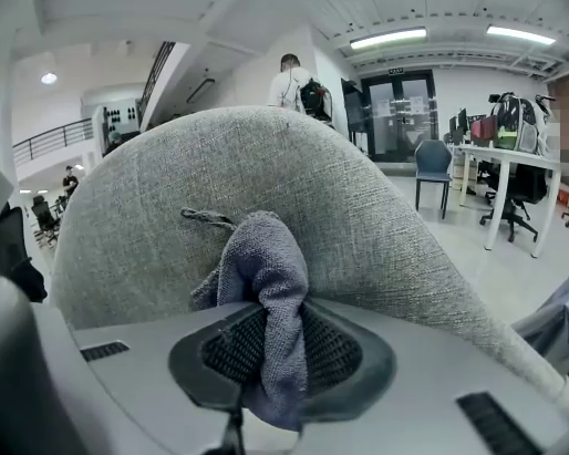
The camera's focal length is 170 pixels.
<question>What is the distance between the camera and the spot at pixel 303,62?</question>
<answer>1.938 meters.</answer>
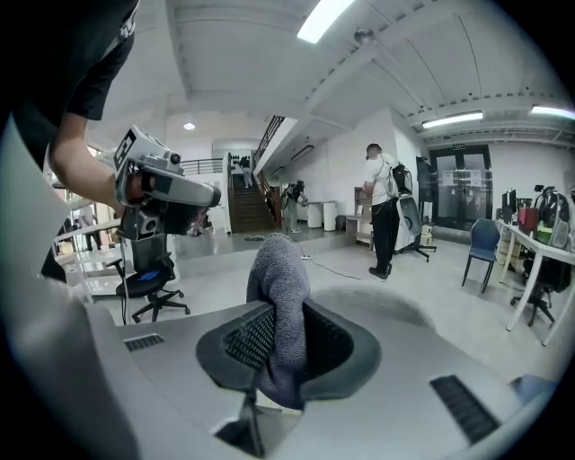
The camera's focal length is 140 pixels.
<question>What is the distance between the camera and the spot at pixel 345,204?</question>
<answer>3.332 meters.</answer>
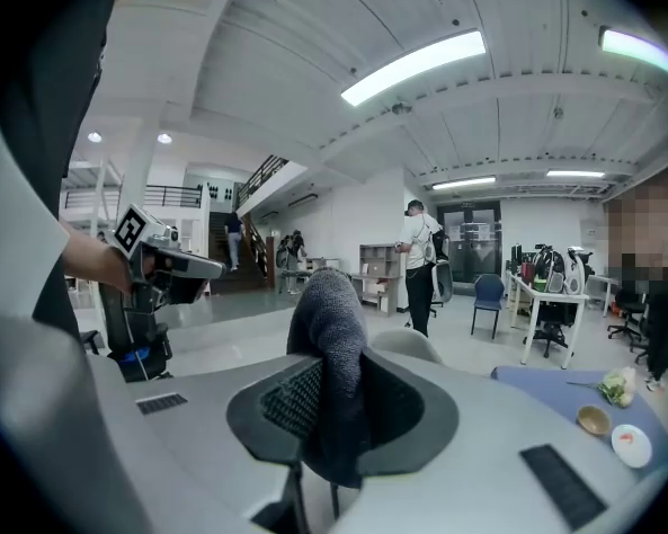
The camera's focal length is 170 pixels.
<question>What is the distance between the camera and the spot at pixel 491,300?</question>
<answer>1.968 meters.</answer>
